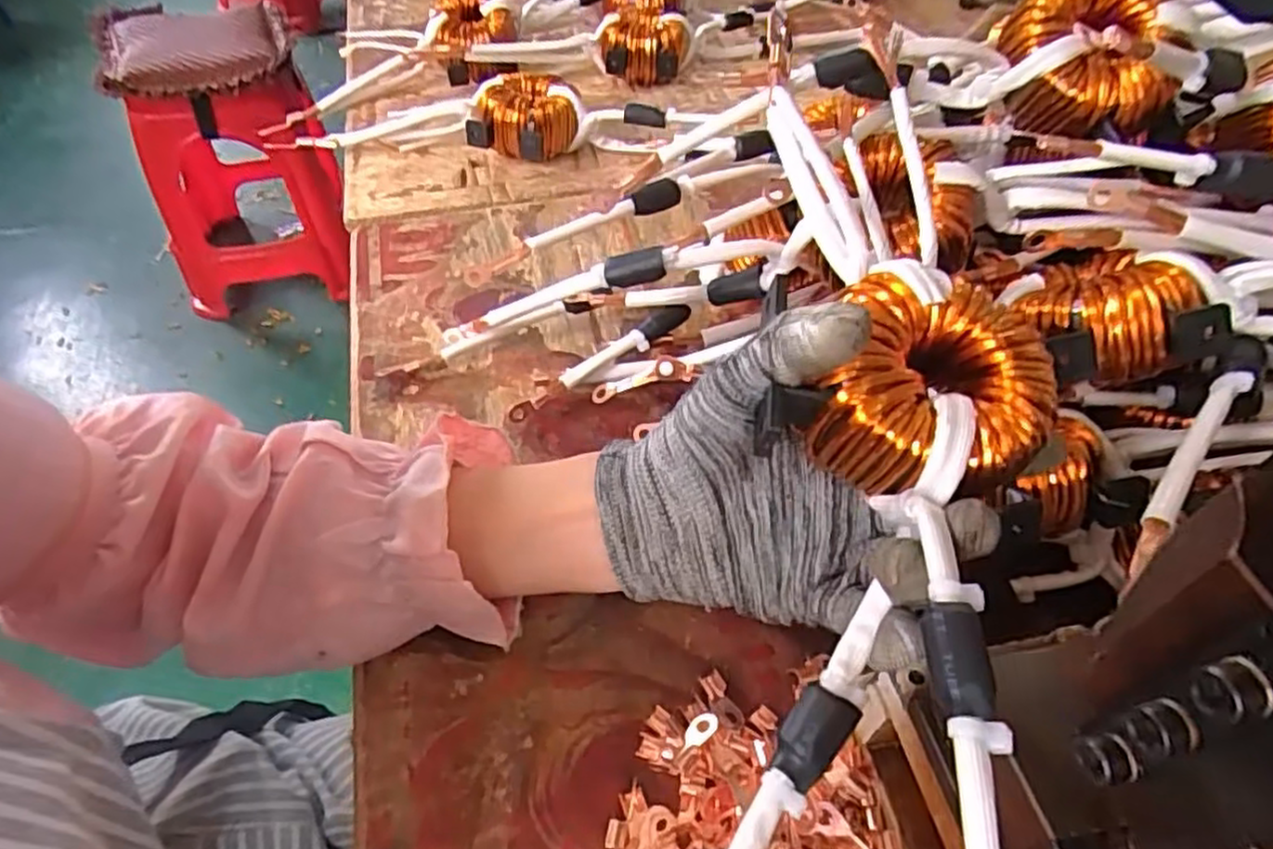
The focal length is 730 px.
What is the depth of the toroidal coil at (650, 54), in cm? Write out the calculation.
Edge pixels: (597, 48), (691, 48)
Real size ~ 9.0 cm
Size in pixels = 691 - 597 = 94 px
Depth = focal length * real size / size in pixels = 730 * 9.0 / 94 = 69.9 cm
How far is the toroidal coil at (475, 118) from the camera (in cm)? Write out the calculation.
Edge pixels: (296, 138), (570, 152)
Real size ~ 22.8 cm
Size in pixels = sqrt((570 - 296)**2 + (152 - 138)**2) = 274 px
Depth = focal length * real size / size in pixels = 730 * 22.8 / 274 = 60.7 cm
